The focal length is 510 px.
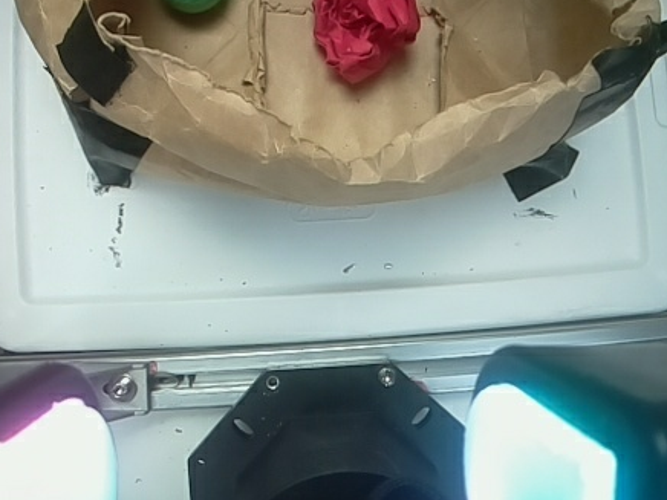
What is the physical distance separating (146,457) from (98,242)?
13.1cm

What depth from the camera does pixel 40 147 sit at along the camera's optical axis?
0.918 feet

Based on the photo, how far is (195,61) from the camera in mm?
281

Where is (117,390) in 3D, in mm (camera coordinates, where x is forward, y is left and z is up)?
(273, 120, -80)

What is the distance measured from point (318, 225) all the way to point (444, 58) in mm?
122

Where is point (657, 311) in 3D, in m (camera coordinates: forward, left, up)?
(0.323, -0.198, -0.038)

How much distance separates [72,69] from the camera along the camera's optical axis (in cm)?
16.4

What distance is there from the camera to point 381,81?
0.976 ft

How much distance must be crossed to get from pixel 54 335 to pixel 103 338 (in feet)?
0.098

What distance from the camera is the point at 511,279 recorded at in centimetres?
31.1

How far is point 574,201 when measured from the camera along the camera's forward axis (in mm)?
316

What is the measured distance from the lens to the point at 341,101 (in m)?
0.295

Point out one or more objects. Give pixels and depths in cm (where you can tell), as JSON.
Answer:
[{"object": "box", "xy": [309, 162], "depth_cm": 16.0}, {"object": "red ruffled cloth wad", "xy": [366, 23]}, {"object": "black mount", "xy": [331, 445]}]

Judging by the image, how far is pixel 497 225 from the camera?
310 millimetres

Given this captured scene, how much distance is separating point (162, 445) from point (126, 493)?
0.037m

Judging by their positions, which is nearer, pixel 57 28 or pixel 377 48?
pixel 57 28
